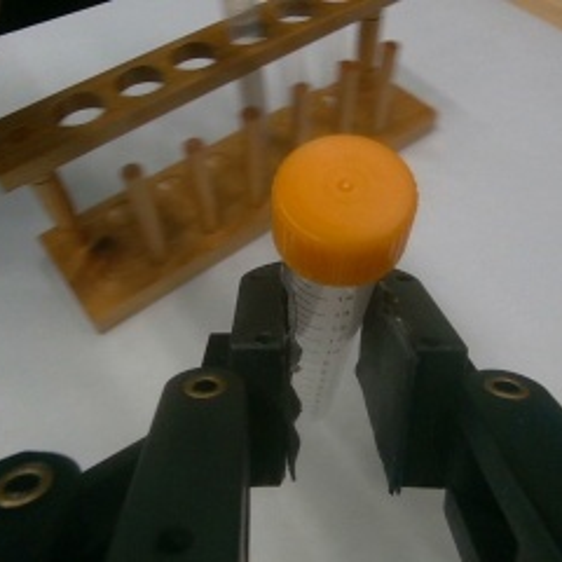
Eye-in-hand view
If the left and right halves of the photo were swapped, would the part of the wooden peg stand near (129, 247) end up in the right half?
Answer:
yes
Is it true that the part of the wooden peg stand near (129, 247) is anywhere but the left half of the image?
Answer:
no
